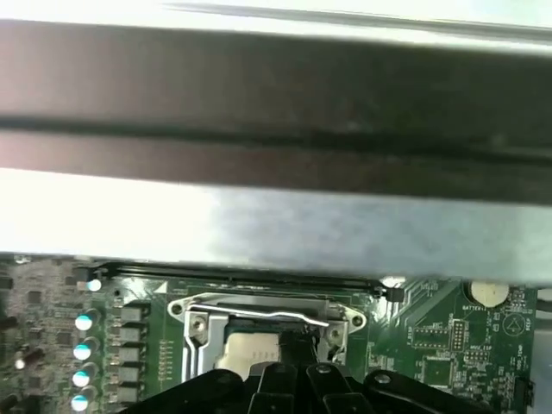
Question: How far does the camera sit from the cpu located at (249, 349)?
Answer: 6.8 inches

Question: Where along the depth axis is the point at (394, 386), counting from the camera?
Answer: 4.1 inches

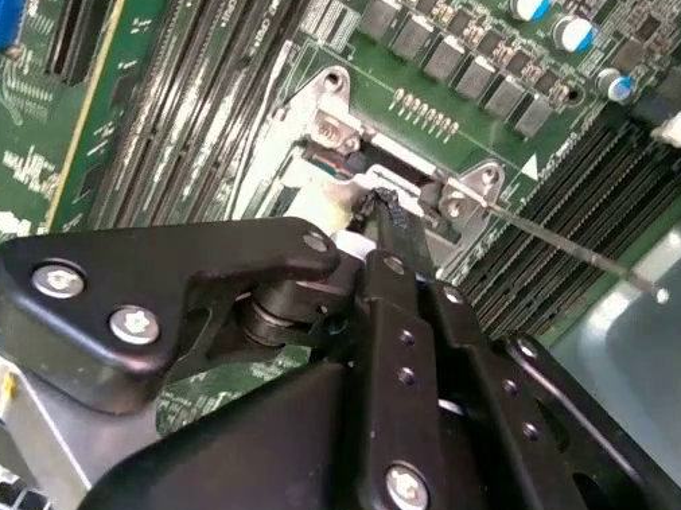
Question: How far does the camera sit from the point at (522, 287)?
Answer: 7.4 inches

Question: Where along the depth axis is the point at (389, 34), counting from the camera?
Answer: 5.8 inches

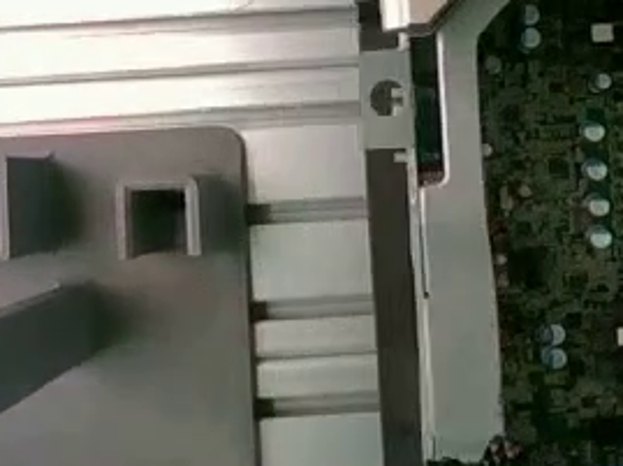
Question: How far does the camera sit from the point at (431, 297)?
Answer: 8.3 inches

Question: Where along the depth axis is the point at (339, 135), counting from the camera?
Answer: 14.9 inches

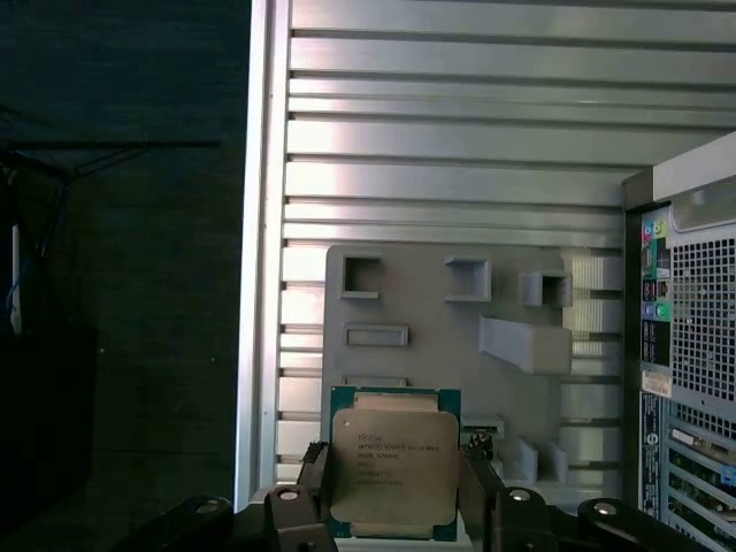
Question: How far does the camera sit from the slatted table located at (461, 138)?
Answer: 16.7 inches

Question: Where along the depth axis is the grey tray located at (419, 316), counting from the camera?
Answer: 16.3 inches

